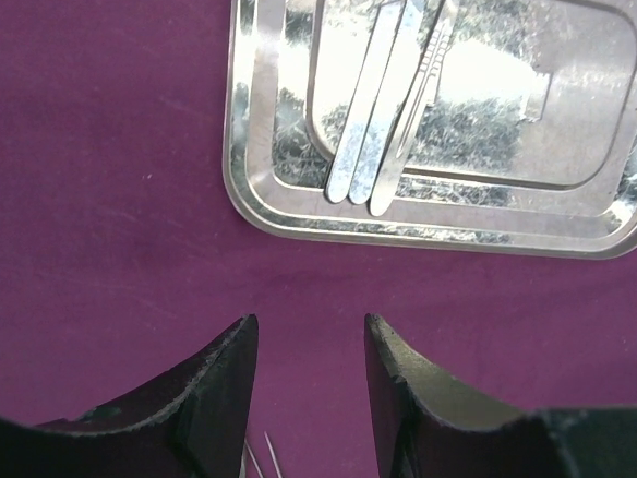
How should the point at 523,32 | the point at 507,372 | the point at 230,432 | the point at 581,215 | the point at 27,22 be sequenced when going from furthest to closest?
the point at 507,372 → the point at 581,215 → the point at 523,32 → the point at 27,22 → the point at 230,432

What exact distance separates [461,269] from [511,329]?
2.23 inches

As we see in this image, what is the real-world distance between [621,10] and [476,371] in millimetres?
212

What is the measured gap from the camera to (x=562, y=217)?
0.782ft

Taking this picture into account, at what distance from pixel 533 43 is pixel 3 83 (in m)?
0.242

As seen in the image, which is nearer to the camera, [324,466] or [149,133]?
[149,133]

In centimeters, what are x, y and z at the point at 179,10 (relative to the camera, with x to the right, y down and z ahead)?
(-5.9, -9.7, 18.4)

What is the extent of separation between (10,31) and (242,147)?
0.332ft

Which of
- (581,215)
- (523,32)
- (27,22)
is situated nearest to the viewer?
(27,22)

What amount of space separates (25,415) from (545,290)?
299 mm

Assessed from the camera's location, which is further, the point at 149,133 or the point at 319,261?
the point at 319,261

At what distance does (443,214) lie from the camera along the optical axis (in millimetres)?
227

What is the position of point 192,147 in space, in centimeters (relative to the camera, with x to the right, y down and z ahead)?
(-5.8, -4.2, 19.9)

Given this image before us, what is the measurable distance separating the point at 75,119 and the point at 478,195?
19.8 centimetres

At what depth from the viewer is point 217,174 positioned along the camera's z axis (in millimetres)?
204

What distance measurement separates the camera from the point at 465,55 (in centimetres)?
20.5

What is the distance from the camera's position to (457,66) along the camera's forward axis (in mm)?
206

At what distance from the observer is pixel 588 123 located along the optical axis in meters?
0.224

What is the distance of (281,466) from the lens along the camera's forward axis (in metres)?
0.260

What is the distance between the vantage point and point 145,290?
21.4cm

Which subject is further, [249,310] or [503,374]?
[503,374]

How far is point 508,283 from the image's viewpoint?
0.245m

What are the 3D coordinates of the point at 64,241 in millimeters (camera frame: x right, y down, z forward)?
(-119, 1, 202)
